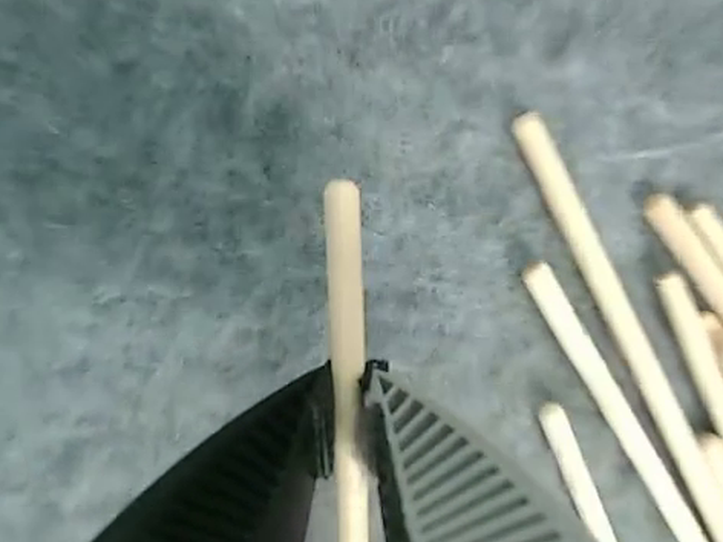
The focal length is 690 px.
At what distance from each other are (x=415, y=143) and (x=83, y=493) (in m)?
0.105

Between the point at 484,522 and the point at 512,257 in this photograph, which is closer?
the point at 484,522

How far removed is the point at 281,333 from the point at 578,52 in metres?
0.081

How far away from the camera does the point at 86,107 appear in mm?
135

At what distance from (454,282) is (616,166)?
40 millimetres

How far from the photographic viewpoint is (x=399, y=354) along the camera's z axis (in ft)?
0.485

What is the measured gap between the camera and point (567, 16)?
5.25 inches

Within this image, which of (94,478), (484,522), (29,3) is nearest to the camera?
(484,522)

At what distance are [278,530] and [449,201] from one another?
7.2 cm

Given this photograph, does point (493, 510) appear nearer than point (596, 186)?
Yes

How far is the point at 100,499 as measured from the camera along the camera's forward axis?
6.05 inches

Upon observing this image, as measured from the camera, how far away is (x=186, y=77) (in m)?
0.134

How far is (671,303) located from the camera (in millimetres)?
143

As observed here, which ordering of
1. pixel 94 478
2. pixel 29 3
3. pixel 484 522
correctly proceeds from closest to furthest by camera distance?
1. pixel 484 522
2. pixel 29 3
3. pixel 94 478

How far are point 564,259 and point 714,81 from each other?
4.4 cm

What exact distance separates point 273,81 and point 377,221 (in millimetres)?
34

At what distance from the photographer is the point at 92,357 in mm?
146

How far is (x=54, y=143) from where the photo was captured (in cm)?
13.7

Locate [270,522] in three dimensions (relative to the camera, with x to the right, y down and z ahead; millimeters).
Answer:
(-13, 35, 96)

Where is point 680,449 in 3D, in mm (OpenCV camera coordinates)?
(69, 39, 149)

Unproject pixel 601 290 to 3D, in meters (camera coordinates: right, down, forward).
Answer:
(0.049, 0.004, 0.142)

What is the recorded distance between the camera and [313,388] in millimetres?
126
